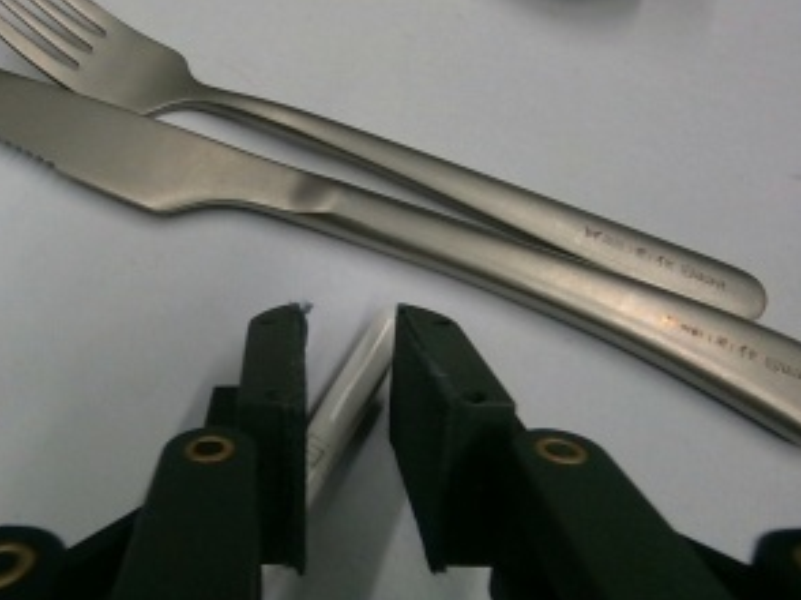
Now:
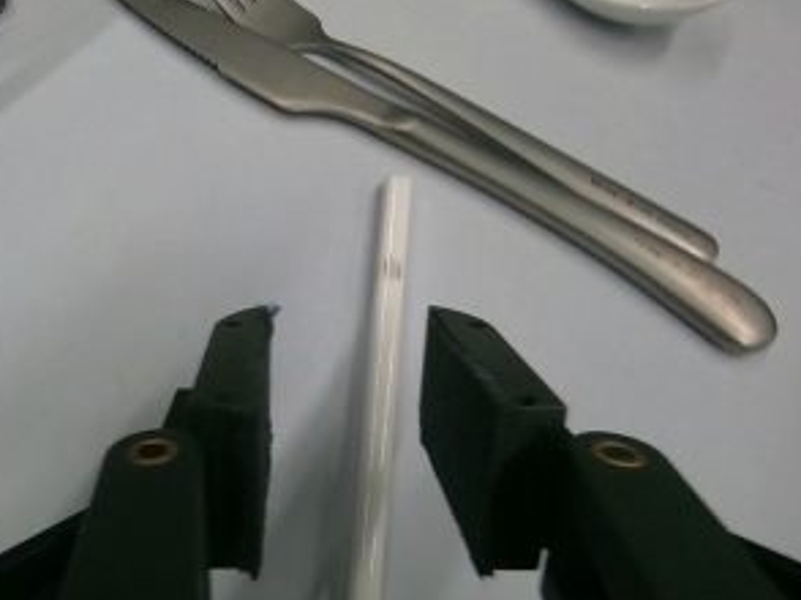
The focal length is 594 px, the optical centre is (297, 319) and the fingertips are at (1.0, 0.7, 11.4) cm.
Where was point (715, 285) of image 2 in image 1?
[777, 357]
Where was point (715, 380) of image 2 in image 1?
[791, 483]
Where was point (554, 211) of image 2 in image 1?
[548, 291]
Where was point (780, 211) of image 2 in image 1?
out of view
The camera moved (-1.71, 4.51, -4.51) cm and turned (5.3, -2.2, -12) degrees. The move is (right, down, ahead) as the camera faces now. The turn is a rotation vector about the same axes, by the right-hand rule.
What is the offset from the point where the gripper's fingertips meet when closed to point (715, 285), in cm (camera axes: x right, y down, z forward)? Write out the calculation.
In image 1: (777, 357)
Lens distortion: small
Without the rotation = (777, 357) rotated by (-5.3, 2.2, 12) degrees = (800, 522)
Parallax in y = 522 - 285 = 237 px
Pixels from centre = 522 - 319 = 203 px
Depth = (focal length · move down - pixels from centre · move ahead) / parallax = (594 · 4.51 - 203 · (-4.51)) / 237 = (2678.94 - (-915.53)) / 237 = 3594.47 / 237 = 15.2 cm
Right of the camera = (x - centre x) · depth / focal length = (715 - 297) · 15.2 / 594 = 10.7 cm
Down from the camera = (y - centre y) · depth / focal length = (285 - 319) · 15.2 / 594 = -0.9 cm
Offset = (right, down, depth) - fingertips = (10.7, -0.9, 15.2) - (1.0, 0.7, 11.4) = (9.7, -1.6, 3.8) cm
Between the fingers? no
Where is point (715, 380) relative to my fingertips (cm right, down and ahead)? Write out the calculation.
In image 1: (791, 483)
Lens distortion: small
Without the rotation = (791, 483) rotated by (-5.3, 2.2, 12) degrees = (797, 661)
Parallax in y = 661 - 380 = 281 px
Pixels from centre = 661 - 319 = 342 px
Depth = (focal length · move down - pixels from centre · move ahead) / parallax = (594 · 4.51 - 342 · (-4.51)) / 281 = (2678.94 - (-1542.42)) / 281 = 4221.36 / 281 = 15.0 cm
Right of the camera ≈ 10.7 cm
Down from the camera ≈ 1.6 cm
Offset = (right, down, depth) - fingertips = (10.7, 1.6, 15.0) - (1.0, 0.7, 11.4) = (9.7, 0.9, 3.6) cm
Between the fingers? no
